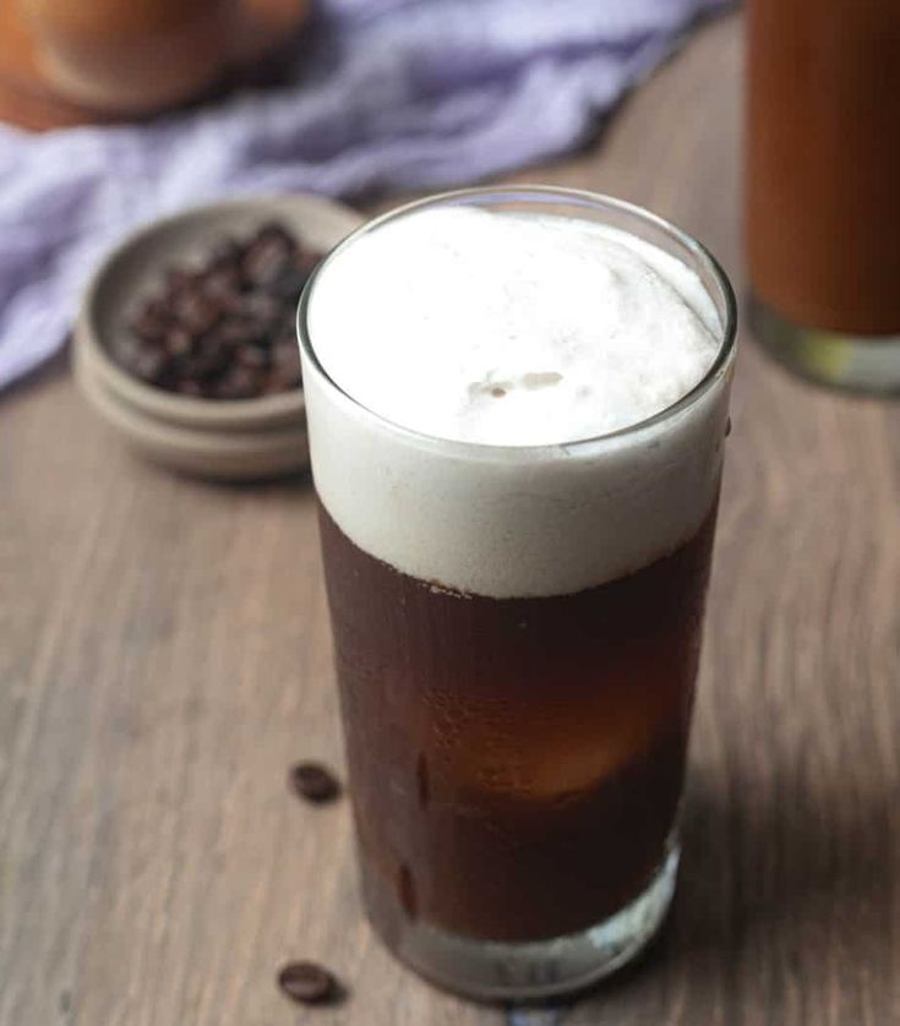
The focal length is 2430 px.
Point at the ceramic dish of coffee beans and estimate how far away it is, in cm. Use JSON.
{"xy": [208, 334], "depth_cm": 62.5}
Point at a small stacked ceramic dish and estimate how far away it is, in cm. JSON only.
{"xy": [189, 416], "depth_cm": 58.7}
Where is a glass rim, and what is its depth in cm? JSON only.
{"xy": [524, 196], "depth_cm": 46.2}
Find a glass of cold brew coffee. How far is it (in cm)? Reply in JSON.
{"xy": [519, 567], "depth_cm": 42.2}
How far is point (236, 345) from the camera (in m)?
0.62
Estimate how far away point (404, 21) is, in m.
0.78
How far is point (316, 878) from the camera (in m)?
0.51
